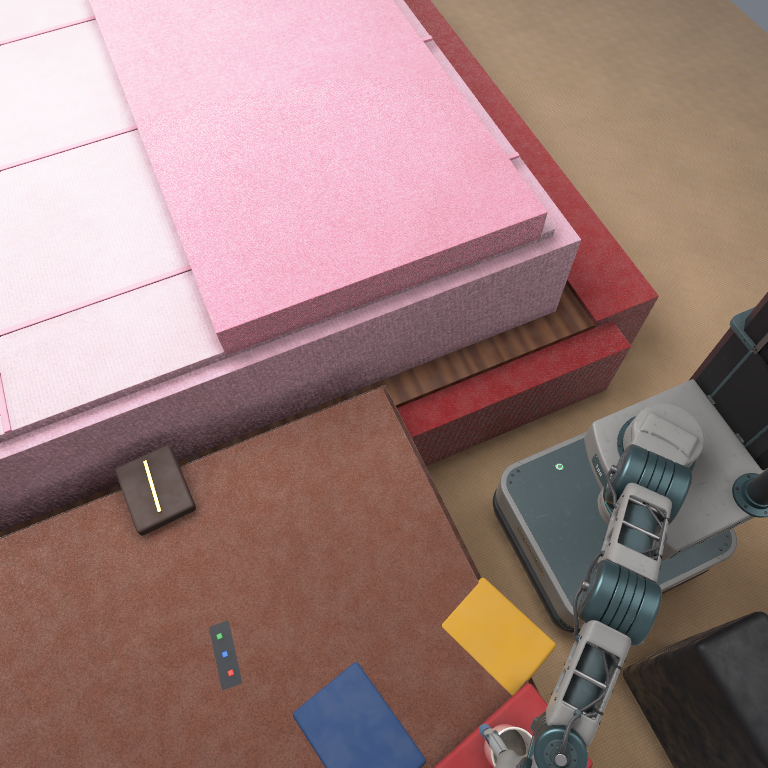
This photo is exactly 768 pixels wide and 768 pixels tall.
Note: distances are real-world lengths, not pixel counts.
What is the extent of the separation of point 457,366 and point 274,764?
1106mm

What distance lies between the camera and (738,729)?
134.4 cm

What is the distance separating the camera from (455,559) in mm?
1553

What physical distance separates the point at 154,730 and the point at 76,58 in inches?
75.30

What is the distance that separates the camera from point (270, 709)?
141.5 cm

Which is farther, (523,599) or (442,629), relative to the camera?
(523,599)

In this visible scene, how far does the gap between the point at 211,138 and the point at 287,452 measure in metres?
0.862

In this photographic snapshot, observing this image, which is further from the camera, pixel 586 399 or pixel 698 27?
pixel 698 27

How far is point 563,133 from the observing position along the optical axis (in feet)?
9.318

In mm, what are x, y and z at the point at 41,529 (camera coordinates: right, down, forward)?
(-802, 341, 1605)

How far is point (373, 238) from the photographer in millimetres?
1652

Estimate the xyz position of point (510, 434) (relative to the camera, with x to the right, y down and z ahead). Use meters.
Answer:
(0.407, 0.163, 2.207)

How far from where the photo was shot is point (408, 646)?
1.467 m

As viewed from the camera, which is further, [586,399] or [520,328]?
[586,399]

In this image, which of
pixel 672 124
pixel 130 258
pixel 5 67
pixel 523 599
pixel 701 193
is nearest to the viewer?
pixel 130 258

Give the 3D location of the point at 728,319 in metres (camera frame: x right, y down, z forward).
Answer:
(1.204, -0.226, 2.397)

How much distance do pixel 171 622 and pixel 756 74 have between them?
3172 millimetres

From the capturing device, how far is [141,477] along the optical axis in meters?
1.631

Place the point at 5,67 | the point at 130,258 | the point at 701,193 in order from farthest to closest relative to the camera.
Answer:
1. the point at 701,193
2. the point at 5,67
3. the point at 130,258

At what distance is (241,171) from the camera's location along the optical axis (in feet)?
5.789

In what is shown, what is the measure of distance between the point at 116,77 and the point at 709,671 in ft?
7.228

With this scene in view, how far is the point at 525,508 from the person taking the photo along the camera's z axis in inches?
72.17

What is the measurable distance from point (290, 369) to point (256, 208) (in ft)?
1.341
